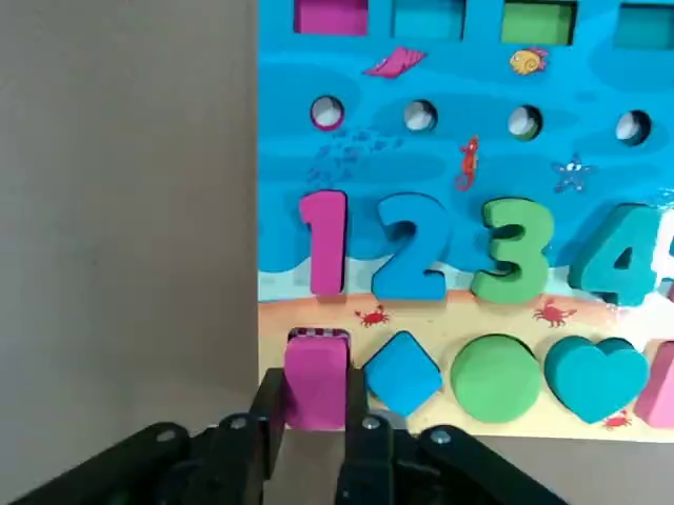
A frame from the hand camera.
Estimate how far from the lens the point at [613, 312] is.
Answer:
It's 154 millimetres away.
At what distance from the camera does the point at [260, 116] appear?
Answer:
It's 140 millimetres away.
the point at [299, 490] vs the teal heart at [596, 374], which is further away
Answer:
The more distant is the point at [299, 490].
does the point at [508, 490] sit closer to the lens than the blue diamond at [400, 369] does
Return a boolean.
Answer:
True
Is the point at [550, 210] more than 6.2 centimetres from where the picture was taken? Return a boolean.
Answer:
True
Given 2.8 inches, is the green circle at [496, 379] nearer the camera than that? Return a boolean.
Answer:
False
